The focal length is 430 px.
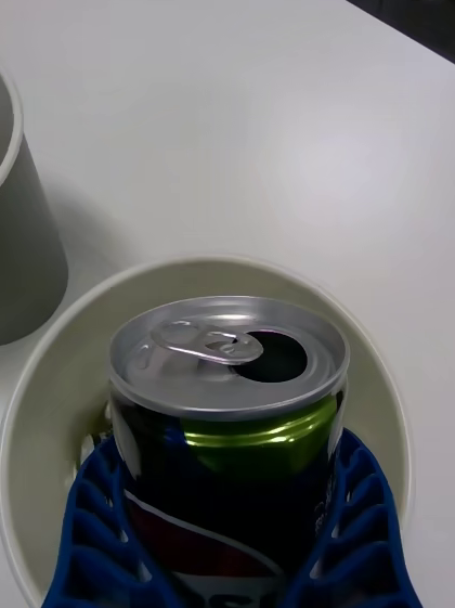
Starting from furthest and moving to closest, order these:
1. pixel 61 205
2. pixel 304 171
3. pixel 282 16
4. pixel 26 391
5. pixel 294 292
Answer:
pixel 282 16 > pixel 304 171 > pixel 61 205 > pixel 294 292 > pixel 26 391

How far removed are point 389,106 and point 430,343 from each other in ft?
1.228

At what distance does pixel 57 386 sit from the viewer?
0.255 meters

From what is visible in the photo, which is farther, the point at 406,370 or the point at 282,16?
the point at 282,16

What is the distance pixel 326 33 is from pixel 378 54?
9.3cm

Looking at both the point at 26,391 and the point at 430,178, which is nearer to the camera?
the point at 26,391

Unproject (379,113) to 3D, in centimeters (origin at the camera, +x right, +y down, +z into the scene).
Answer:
(23.1, -28.9, 63.2)

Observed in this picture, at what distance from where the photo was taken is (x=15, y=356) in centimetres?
44.6

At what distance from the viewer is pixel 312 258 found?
0.529 meters

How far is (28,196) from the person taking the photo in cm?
31.4

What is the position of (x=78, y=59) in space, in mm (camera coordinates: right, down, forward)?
(-219, -360, 607)

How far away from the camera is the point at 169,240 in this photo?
51.7 centimetres

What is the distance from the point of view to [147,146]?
1.854 feet

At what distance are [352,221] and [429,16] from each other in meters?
2.107

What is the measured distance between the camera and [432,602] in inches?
16.10

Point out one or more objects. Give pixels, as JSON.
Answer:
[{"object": "can", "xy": [230, 418]}]

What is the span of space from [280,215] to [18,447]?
0.418m

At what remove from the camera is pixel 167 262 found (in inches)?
9.82
